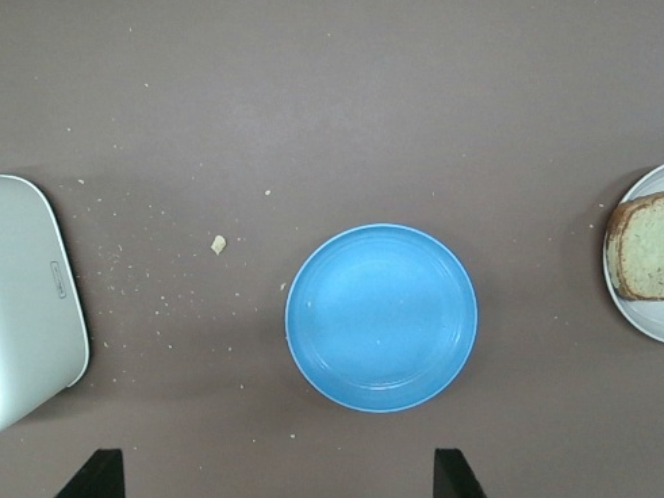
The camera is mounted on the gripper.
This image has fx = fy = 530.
Estimate how far the spot at [367, 210] lies from the spot at [465, 363] in the physical scene.
19.8 centimeters

What's the distance from my viewpoint to the spot at [465, 363]?
57.2 centimeters

i need the depth for the spot at [176, 198]
54.5 centimeters

If you measured straight from the spot at [519, 133] to the spot at [176, 198] with a ruler, what would you get?
36.4 centimeters

